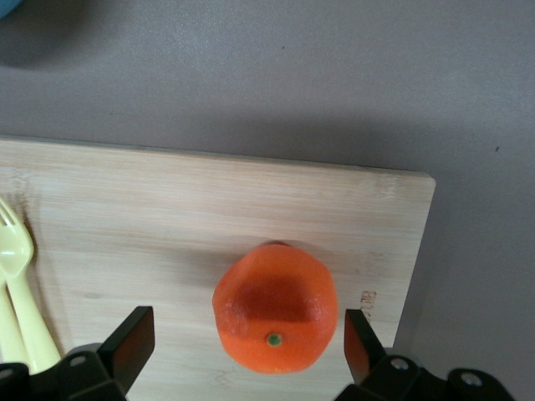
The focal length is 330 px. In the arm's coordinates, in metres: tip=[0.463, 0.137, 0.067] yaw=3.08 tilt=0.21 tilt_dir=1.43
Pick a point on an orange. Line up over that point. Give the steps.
Orange: pixel (275, 308)
Going straight down, the gripper lands at: (250, 316)
Offset right in the picture ≈ 0.014 m
Offset up in the picture ≈ 0.004 m
Picture right, in the arm's axes = (cos(yaw), sin(yaw)) = (cos(3.08), sin(3.08)) = (-0.998, 0.062)
Picture up, in the arm's axes = (-sin(yaw), cos(yaw)) = (-0.062, -0.998)
Move = offset right × picture right + offset up × picture up = 0.014 × (-0.998, 0.062) + 0.004 × (-0.062, -0.998) = (-0.014, -0.003) m
New position = tip + move = (0.463, 0.137) + (-0.014, -0.003) = (0.449, 0.134) m
Length of the move = √((-0.014)² + (-0.003)²) = 0.014 m
Lined up already (within 0.02 m)? 0.014 < 0.02, so yes
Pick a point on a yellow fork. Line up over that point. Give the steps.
Yellow fork: pixel (17, 251)
Going straight down, the gripper lands at: (250, 316)
Offset right in the picture ≈ -0.157 m
Offset up in the picture ≈ 0.018 m
Picture right, in the arm's axes = (cos(yaw), sin(yaw)) = (cos(3.08), sin(3.08)) = (-0.998, 0.062)
Picture up, in the arm's axes = (-sin(yaw), cos(yaw)) = (-0.062, -0.998)
Move = offset right × picture right + offset up × picture up = -0.157 × (-0.998, 0.062) + 0.018 × (-0.062, -0.998) = (0.156, -0.028) m
New position = tip + move = (0.463, 0.137) + (0.156, -0.028) = (0.619, 0.109) m
Length of the move = √(0.156² + (-0.028)²) = 0.158 m
Lined up already (within 0.02 m)? 0.158 ≥ 0.02, so no
